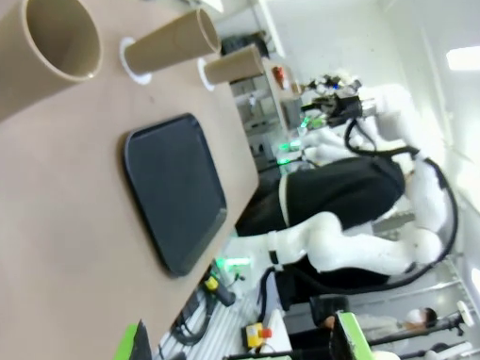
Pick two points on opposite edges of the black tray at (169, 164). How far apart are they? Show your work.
Physical size ≈ 26.5 cm
Edge pixels: (155, 125), (199, 257)
Size in the image = sqrt((199 - 155)^2 + (257 - 125)^2) = 139 px
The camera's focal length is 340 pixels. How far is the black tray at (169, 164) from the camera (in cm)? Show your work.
Depth = focal length * physical size / size in the image = 340 * 26.5 / 139 = 64.8 cm
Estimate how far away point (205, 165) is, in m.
0.801
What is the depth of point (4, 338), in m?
0.273
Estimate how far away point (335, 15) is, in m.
4.254
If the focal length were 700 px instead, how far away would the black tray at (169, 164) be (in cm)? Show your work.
Depth = focal length * physical size / size in the image = 700 * 26.5 / 139 = 133.5 cm
